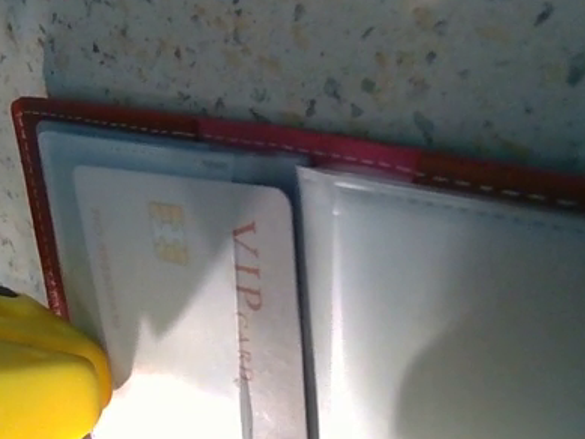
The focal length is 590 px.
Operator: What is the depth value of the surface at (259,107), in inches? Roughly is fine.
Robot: 4 inches
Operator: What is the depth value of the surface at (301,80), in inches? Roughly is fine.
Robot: 4 inches
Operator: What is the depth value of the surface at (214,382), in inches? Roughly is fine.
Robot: 4 inches
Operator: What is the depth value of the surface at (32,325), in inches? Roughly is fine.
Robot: 5 inches
